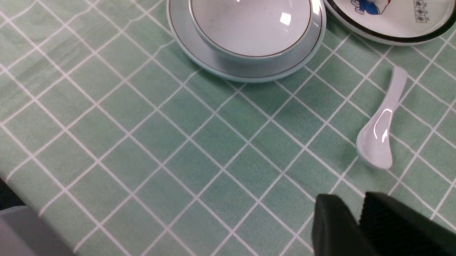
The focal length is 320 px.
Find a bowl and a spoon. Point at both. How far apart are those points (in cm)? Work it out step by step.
Bowl: at (254, 29), depth ≈ 35.6 cm
Spoon: at (372, 139), depth ≈ 34.5 cm
Difference in the image plane ≈ 17.5 cm
Depth difference = 35.6 − 34.5 = 1.1 cm
Straight-line distance = √(difference in the image plane² + depth difference²) = √(17.5² + 1.1²) = 17.5 cm
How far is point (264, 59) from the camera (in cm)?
31.6
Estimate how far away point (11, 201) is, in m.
0.301
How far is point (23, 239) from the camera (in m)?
0.291
